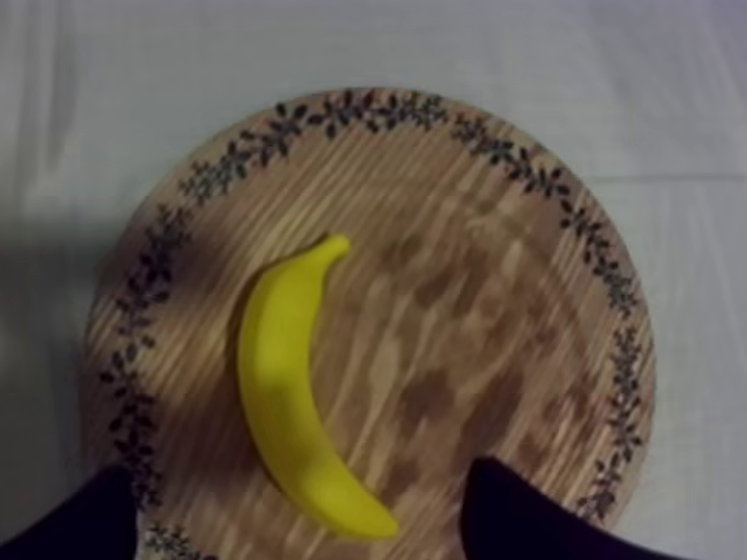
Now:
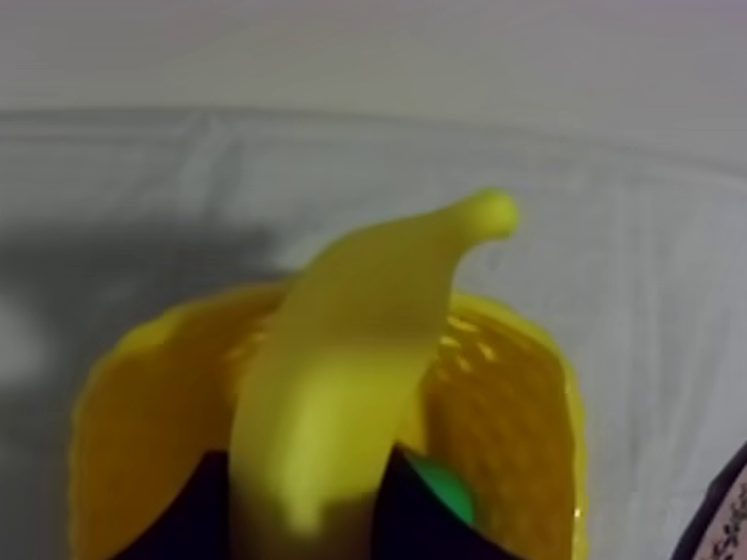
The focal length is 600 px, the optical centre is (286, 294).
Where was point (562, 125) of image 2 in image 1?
out of view
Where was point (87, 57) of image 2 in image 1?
out of view
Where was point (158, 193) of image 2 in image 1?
out of view
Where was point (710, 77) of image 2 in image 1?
out of view
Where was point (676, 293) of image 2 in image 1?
[84, 73]
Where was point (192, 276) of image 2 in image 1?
out of view
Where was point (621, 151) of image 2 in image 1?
out of view
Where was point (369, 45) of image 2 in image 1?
out of view
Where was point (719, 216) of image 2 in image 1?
out of view
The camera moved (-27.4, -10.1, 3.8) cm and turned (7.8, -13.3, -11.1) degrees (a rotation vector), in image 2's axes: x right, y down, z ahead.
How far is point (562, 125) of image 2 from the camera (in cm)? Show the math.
In image 1: out of view, so can't triangulate
Depth ≈ 34.9 cm
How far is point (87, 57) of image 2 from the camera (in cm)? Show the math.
In image 1: out of view, so can't triangulate
Depth ≈ 33.8 cm
